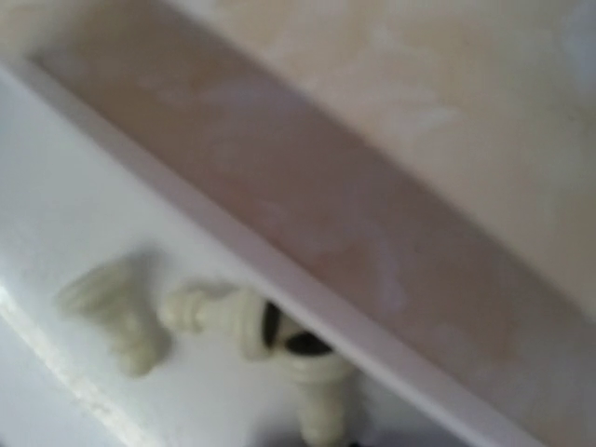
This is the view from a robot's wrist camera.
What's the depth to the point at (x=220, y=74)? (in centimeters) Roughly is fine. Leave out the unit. 10
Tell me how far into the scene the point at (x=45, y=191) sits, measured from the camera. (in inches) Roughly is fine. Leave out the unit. 4
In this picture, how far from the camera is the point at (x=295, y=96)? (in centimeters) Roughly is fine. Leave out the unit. 10
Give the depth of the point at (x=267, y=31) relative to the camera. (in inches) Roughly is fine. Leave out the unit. 4
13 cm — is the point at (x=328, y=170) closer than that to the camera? yes
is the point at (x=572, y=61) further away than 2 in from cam yes
